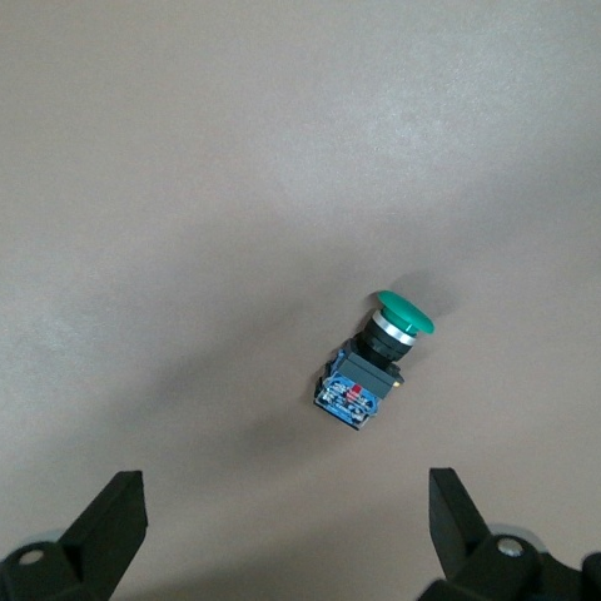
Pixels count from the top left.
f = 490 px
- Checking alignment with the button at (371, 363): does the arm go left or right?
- Right
